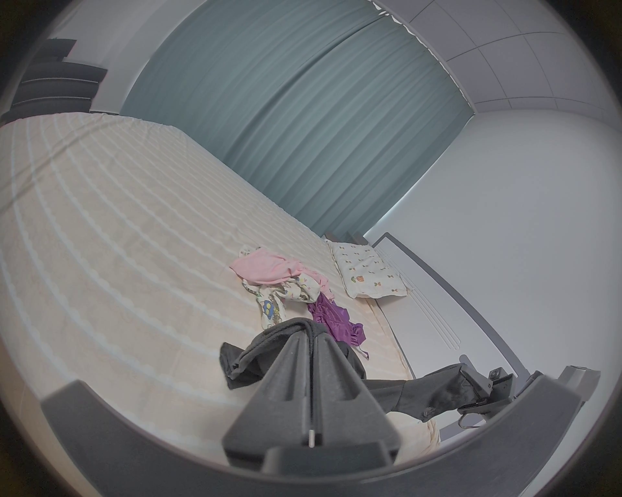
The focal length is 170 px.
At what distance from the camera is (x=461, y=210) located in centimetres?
95.1

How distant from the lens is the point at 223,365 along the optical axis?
0.238m

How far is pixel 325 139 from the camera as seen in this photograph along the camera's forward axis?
4.581 ft

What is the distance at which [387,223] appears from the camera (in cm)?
161.7

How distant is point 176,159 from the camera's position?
2.067 ft

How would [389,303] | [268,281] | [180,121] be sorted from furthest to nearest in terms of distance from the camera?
1. [180,121]
2. [389,303]
3. [268,281]

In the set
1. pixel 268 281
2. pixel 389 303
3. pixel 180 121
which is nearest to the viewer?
pixel 268 281

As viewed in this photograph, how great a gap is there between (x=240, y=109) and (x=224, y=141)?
0.328m

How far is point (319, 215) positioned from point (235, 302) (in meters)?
1.475

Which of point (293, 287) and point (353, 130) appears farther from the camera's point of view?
point (353, 130)

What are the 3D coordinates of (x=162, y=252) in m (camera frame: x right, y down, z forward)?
(-0.332, 0.009, 0.303)

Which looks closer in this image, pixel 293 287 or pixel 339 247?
pixel 293 287

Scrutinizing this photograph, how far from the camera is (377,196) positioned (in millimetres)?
1679

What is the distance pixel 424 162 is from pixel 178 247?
2171mm

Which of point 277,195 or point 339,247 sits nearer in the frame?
point 339,247

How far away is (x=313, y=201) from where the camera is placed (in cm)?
166.0

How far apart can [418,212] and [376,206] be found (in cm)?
49.2

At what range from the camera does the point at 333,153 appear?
1.457m

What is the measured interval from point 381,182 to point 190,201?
1.684 m

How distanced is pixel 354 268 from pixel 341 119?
1.348 metres

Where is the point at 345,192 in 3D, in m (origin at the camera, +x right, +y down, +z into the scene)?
(0.359, -0.573, 1.639)

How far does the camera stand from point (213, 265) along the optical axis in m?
0.399

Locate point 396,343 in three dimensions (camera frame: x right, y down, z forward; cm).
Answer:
(47.6, 52.8, 79.5)
